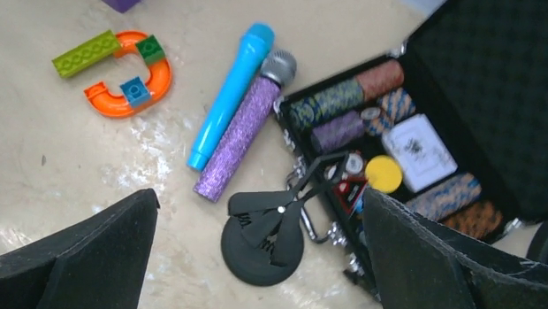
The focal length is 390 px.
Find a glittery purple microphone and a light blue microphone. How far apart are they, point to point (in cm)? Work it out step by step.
Glittery purple microphone: pixel (278, 65), depth ≈ 54.2 cm
Light blue microphone: pixel (258, 39), depth ≈ 55.1 cm
Offset in the image plane ≈ 4.9 cm
Depth offset = 55.1 − 54.2 = 0.9 cm
Straight-line distance = √(offset in the image plane² + depth offset²) = √(4.9² + 0.9²) = 5.0 cm
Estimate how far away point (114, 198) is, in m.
0.522
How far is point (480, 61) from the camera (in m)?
0.492
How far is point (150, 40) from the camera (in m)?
0.555
